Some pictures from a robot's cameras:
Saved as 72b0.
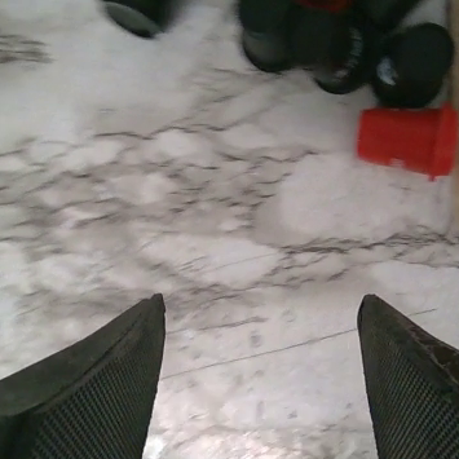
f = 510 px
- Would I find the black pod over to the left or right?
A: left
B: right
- A
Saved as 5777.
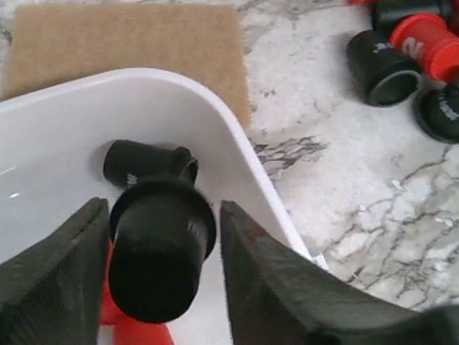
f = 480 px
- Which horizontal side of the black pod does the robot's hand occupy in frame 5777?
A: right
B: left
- B
